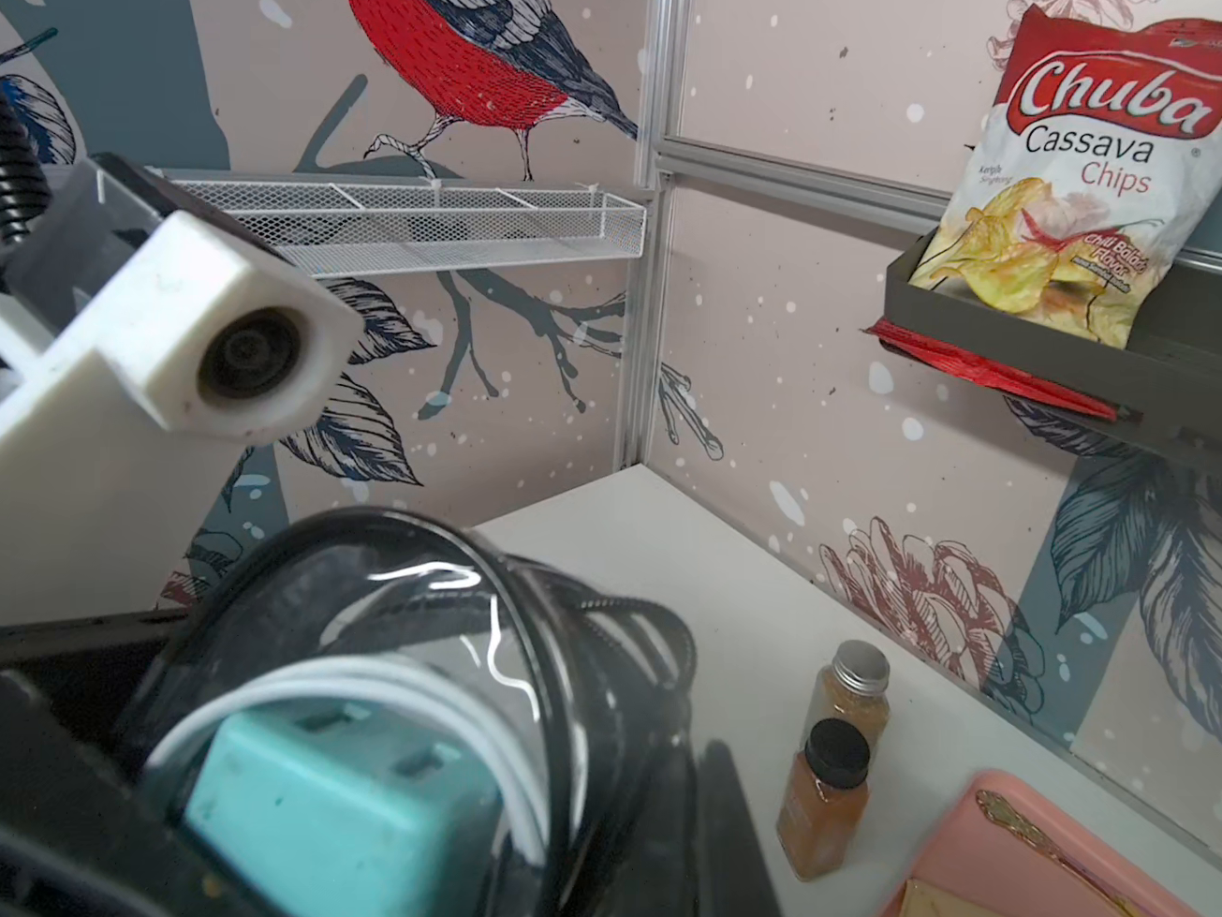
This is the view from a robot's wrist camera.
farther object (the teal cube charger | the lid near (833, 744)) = the lid
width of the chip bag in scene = 16 cm
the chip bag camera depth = 42 cm
